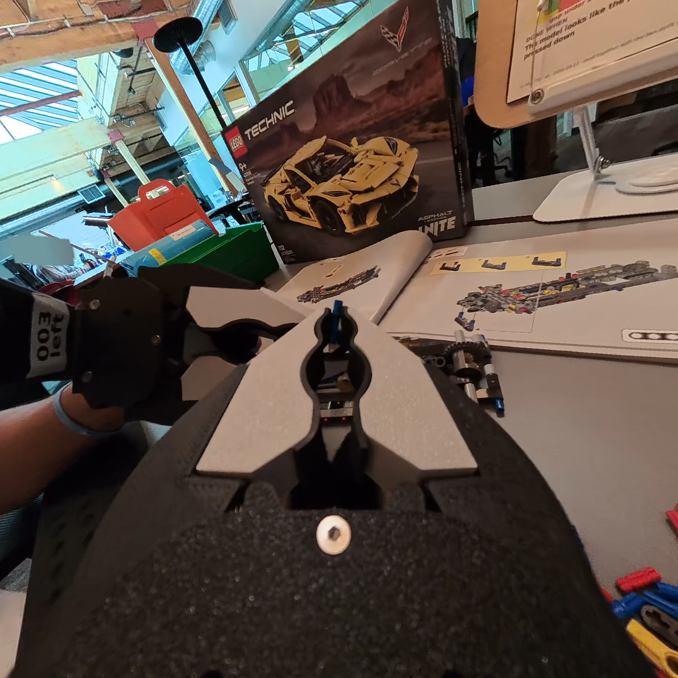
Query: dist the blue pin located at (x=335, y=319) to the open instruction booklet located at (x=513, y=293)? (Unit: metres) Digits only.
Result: 0.22
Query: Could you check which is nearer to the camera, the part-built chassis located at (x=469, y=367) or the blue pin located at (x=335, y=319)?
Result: blue pin
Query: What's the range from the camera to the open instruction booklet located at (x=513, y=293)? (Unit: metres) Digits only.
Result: 0.27
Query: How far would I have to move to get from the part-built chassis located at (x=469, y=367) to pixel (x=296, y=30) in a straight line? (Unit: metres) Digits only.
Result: 6.21
